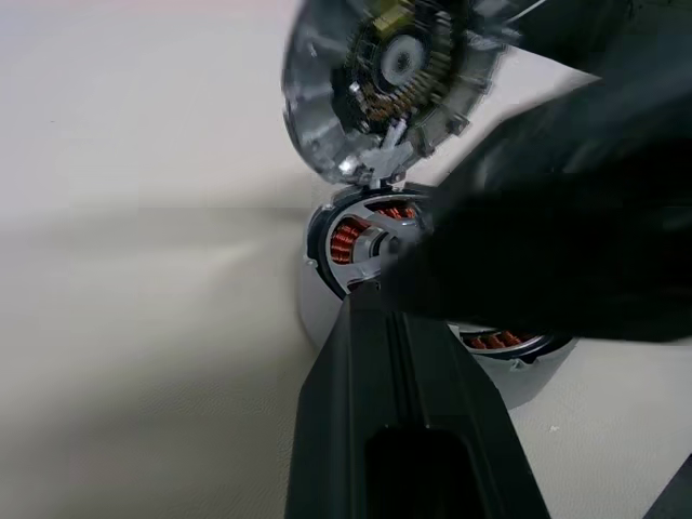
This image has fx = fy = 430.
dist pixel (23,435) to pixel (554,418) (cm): 15
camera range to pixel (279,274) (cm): 17
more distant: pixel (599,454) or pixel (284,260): pixel (284,260)
